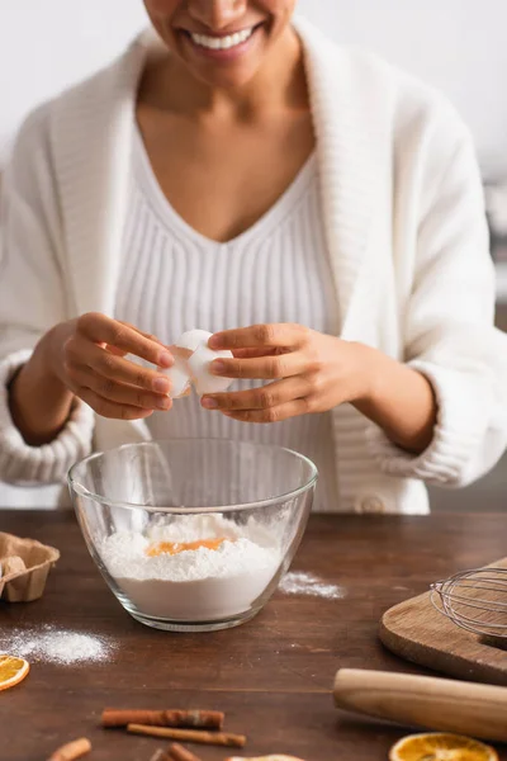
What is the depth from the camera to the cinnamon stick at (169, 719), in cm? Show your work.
Edge pixels: (101, 717), (223, 720)
Physical span across the view ~ 8.3 cm
Span in pixels = sqrt((223 - 101)**2 + (720 - 717)**2) = 122 px
Focal length ~ 1610 px
Depth = focal length * physical span / span in pixels = 1610 * 8.3 / 122 = 109.5 cm
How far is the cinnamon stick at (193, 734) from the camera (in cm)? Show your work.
Edge pixels: (126, 730), (245, 741)
Physical span across the view ~ 8.0 cm
Span in pixels = sqrt((245 - 126)**2 + (741 - 730)**2) = 120 px
Depth = focal length * physical span / span in pixels = 1610 * 8.0 / 120 = 107.3 cm
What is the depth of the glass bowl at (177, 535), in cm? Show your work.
Edge pixels: (68, 485), (316, 485)
Physical span across the view ~ 19.4 cm
Span in pixels = 316 - 68 = 248 px
Depth = focal length * physical span / span in pixels = 1610 * 19.4 / 248 = 125.9 cm
